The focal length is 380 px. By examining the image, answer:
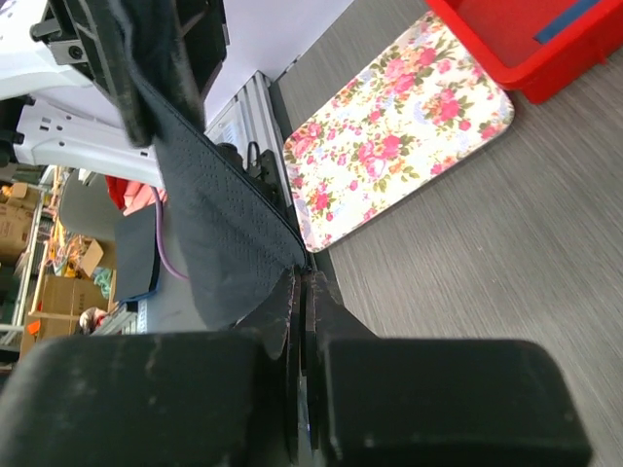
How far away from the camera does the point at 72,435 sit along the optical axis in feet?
0.10

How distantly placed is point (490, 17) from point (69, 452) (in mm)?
531

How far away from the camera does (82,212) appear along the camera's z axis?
5.373ft

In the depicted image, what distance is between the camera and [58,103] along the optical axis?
2.319ft

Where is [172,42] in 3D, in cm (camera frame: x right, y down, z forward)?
(-4.4, -6.0, 11.8)

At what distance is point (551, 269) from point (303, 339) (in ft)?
1.05

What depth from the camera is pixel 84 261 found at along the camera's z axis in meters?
2.62

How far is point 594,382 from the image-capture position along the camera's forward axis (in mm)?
288

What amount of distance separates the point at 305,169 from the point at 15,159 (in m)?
0.36

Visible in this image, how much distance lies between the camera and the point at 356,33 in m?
0.58

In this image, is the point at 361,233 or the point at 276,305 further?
the point at 361,233

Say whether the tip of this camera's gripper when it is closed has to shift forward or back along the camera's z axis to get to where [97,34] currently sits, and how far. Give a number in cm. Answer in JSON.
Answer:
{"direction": "back", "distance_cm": 3.6}

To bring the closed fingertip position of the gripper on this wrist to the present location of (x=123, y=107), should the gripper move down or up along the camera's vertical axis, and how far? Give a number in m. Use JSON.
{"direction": "up", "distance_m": 0.056}

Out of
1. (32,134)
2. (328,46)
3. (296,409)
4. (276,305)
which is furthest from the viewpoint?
(328,46)

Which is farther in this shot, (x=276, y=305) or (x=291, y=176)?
(x=291, y=176)

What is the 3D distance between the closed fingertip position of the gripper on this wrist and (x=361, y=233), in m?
0.34

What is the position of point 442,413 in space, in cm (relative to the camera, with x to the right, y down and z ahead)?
(1.0, 1.5, 3.0)

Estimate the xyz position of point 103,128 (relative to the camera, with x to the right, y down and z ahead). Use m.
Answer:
(-0.254, -0.127, 0.459)

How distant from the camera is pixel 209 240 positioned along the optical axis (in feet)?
0.49

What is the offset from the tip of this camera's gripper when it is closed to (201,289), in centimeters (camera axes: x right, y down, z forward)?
(-4.6, 0.7, 2.0)

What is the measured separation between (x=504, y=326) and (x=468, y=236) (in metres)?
0.09

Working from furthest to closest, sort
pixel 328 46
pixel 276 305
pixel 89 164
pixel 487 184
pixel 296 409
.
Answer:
pixel 328 46 → pixel 89 164 → pixel 487 184 → pixel 276 305 → pixel 296 409

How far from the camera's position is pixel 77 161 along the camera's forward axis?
1.482 ft

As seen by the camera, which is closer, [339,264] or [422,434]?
[422,434]

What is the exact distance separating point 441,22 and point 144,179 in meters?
0.43

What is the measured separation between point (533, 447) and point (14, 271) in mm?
4374

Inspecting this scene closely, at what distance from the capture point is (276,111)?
0.70 m
